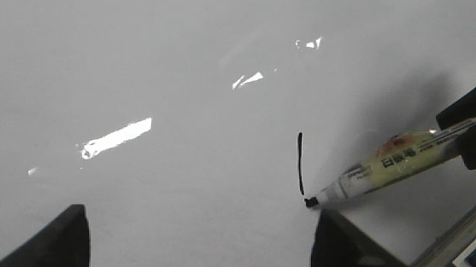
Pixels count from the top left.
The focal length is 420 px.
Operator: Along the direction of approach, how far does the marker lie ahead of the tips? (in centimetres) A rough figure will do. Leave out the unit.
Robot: 12
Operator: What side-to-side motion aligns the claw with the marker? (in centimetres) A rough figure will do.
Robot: 12 right
